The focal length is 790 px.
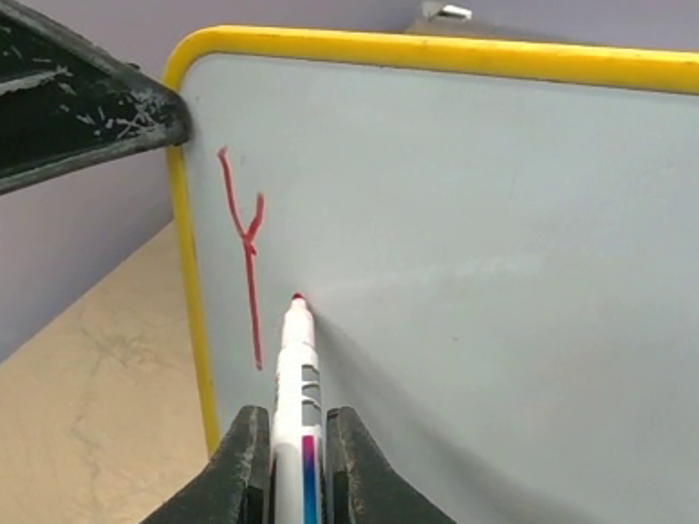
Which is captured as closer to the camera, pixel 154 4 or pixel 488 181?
pixel 488 181

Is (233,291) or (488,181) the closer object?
(488,181)

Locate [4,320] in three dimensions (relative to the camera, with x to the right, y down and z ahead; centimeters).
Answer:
(-26.3, 4.5, 58.2)

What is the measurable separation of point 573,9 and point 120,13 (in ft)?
1.190

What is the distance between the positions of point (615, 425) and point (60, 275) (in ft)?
1.705

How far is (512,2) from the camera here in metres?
0.716

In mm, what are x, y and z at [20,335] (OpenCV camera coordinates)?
(-257, 57, 596)

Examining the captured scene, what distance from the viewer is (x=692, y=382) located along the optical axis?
155mm

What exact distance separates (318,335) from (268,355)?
29 millimetres

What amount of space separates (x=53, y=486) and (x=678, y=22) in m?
0.552

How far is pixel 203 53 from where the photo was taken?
20.9cm

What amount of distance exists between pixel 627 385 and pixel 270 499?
0.285 ft

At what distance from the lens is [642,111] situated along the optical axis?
0.482 feet

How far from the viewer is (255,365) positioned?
23.8 centimetres

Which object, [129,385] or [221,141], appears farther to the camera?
[129,385]

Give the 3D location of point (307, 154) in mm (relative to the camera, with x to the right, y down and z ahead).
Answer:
(-11, -26, 199)

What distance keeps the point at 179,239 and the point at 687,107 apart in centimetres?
14.5

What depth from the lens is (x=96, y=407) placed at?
50.5 cm

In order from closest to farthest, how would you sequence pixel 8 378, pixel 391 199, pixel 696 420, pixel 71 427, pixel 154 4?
pixel 696 420 < pixel 391 199 < pixel 71 427 < pixel 8 378 < pixel 154 4

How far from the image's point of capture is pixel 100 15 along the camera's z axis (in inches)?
22.40

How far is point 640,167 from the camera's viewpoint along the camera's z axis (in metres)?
0.150

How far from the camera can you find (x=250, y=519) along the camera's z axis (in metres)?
0.095

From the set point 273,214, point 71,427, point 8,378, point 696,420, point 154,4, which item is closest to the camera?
point 696,420
